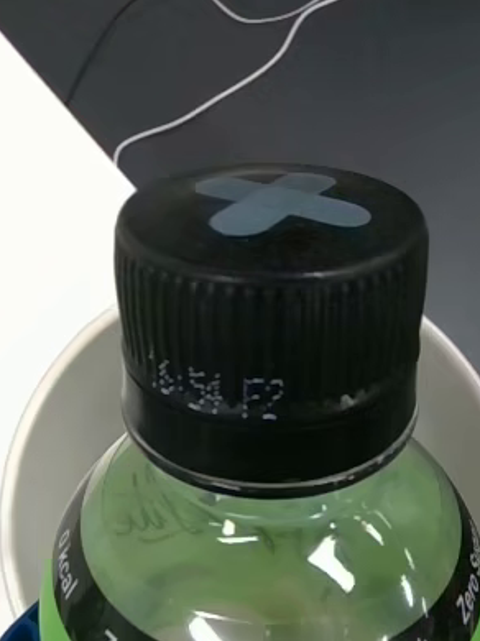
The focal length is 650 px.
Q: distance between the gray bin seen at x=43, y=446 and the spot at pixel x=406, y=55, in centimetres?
About 142.5 cm apart.
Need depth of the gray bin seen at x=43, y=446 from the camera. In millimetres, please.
Around 279 mm.
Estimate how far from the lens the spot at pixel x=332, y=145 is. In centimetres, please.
The depth is 139.4 cm.
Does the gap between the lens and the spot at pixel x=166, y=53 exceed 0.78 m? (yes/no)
Yes
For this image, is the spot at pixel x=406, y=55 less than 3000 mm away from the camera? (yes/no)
Yes
